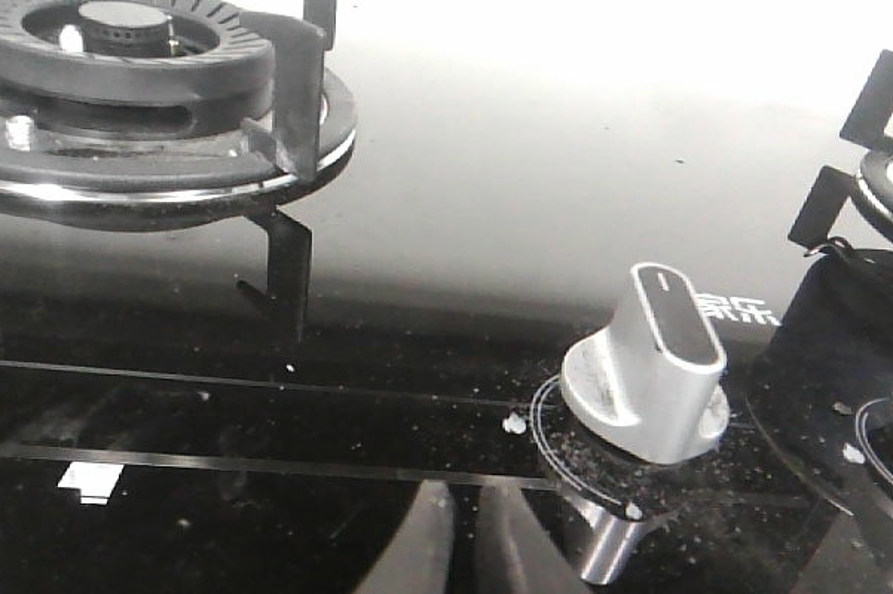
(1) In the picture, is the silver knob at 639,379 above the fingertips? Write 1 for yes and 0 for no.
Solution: 1
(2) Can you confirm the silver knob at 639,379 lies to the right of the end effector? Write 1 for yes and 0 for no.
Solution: 1
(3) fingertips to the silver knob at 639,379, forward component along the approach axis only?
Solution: 5.8 cm
